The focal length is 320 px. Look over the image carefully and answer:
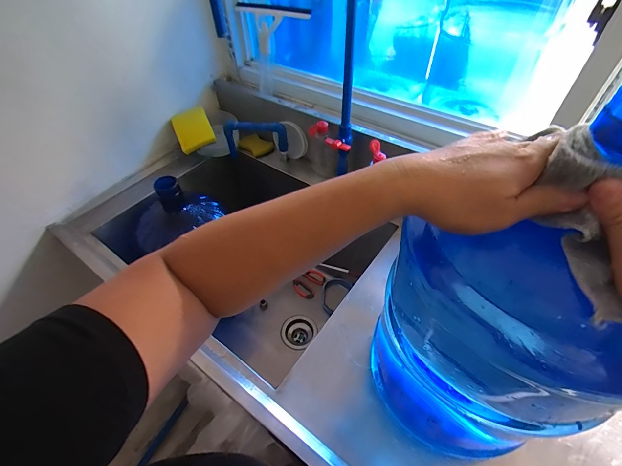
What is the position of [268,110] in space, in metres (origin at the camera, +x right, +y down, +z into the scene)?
(-0.142, -0.408, 1.056)

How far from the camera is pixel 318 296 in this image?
42.67 inches

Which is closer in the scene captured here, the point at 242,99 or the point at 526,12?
the point at 526,12

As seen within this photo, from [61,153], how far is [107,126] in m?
0.12

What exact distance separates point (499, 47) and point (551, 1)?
117 mm

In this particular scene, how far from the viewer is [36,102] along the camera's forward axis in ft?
1.50

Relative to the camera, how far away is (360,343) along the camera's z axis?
574 millimetres

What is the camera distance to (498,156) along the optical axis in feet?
0.73

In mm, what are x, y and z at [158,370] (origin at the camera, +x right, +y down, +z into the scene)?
(-101, 91, 210)

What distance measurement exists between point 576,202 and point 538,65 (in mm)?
697

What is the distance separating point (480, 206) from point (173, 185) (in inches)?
25.87

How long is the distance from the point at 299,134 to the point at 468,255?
0.69 meters

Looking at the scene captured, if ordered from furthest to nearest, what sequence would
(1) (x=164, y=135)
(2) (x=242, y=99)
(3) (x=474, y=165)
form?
(2) (x=242, y=99), (1) (x=164, y=135), (3) (x=474, y=165)

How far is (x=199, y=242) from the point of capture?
0.27 metres

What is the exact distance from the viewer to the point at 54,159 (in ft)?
2.19

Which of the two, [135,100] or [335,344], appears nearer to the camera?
[335,344]

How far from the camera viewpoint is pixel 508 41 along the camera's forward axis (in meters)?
0.71

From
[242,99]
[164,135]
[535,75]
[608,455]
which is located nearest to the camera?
[608,455]

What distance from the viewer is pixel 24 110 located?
0.45 meters

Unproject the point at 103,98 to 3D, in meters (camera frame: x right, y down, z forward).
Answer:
(-0.418, -0.272, 0.642)

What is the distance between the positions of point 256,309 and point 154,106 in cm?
68.2

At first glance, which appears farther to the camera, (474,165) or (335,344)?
(335,344)

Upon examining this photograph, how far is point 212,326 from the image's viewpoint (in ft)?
0.96
